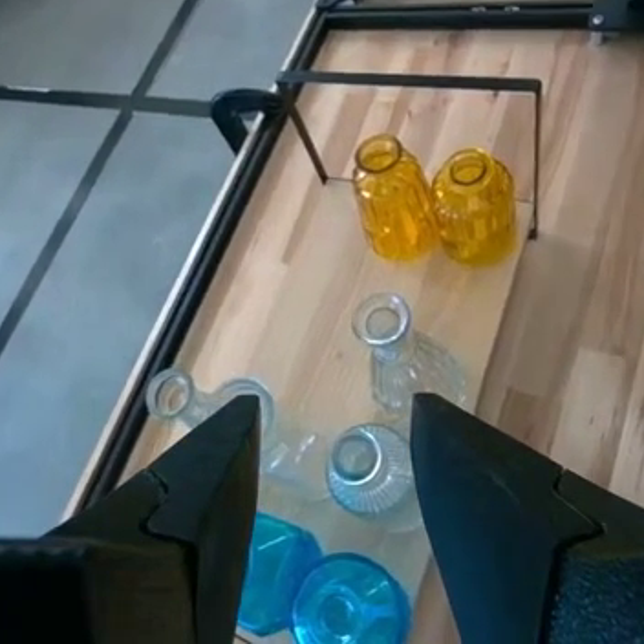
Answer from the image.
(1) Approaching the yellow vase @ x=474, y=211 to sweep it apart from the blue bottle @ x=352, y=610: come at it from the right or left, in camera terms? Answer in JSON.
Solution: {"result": "left"}
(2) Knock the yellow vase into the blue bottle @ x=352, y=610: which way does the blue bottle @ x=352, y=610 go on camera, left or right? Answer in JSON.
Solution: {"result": "left"}
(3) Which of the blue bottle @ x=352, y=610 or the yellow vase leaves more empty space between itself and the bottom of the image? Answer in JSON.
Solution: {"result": "the yellow vase"}
